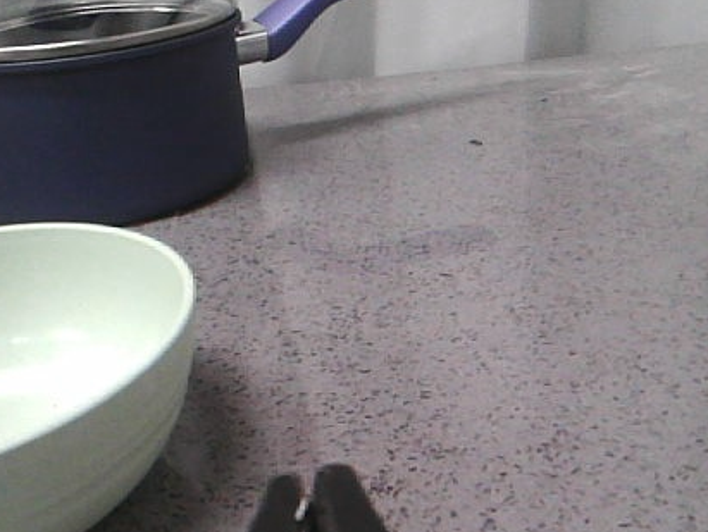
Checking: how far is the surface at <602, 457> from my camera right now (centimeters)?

approximately 24.0 cm

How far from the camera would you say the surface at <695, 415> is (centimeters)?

approximately 25.5 cm

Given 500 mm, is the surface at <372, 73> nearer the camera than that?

no

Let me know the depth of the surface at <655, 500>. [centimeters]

approximately 22.3 cm

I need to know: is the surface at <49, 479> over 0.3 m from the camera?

no

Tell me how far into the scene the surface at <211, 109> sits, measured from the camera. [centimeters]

approximately 43.2 cm

